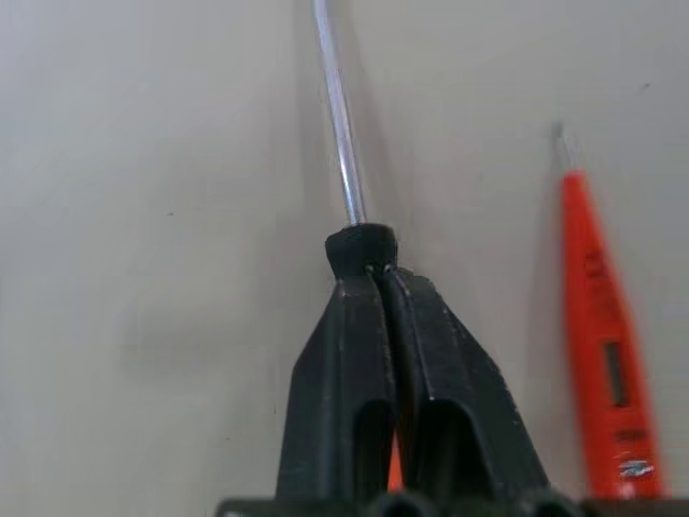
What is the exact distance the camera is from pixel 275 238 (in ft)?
0.369

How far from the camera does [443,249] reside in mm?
110

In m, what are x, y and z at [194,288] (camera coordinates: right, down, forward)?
(-0.039, 0.007, 0.110)

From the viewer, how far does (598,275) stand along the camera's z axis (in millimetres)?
101

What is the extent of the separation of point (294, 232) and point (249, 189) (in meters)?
0.018

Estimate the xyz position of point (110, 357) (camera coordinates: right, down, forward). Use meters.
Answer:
(-0.059, 0.024, 0.107)

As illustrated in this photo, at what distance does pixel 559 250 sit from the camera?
4.31 inches

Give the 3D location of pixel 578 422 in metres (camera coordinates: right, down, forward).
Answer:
(0.057, 0.039, 0.102)

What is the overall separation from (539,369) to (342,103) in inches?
3.44

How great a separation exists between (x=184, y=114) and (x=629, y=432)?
139mm

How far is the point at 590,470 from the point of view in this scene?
9.7cm

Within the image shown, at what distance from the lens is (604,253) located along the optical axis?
0.103 m

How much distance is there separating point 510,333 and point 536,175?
44 mm

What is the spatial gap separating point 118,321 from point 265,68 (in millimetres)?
81

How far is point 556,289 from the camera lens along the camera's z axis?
0.108 meters

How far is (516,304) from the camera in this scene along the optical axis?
10.7cm

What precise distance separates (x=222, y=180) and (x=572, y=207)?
0.093m

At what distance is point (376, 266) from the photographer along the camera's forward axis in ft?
0.302
